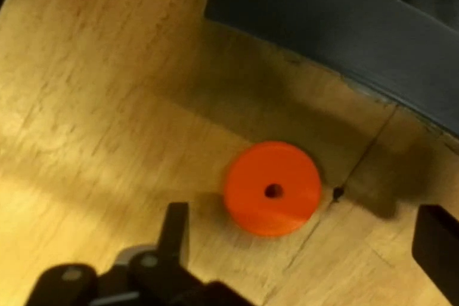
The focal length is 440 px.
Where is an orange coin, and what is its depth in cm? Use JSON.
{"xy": [272, 207], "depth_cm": 16.7}
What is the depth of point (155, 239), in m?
0.177
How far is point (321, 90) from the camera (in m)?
0.168
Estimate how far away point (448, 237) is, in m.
0.137
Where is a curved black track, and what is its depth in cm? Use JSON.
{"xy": [392, 58], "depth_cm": 13.4}
